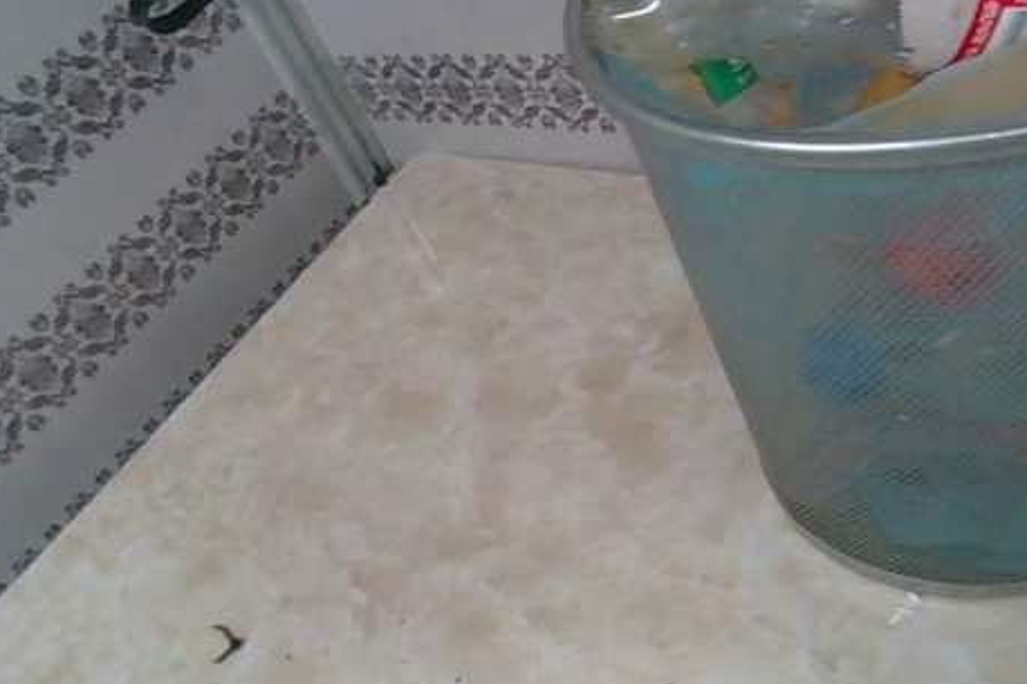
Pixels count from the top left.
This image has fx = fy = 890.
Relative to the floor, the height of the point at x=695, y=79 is 25.0 cm.
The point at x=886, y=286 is 21.9 cm above the floor.
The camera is 41.9 cm above the floor.
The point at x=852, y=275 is 22.3 cm above the floor.
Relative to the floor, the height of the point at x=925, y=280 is 22.3 cm.
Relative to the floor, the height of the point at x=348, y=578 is 0.0 cm.
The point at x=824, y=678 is 0.0 cm above the floor.
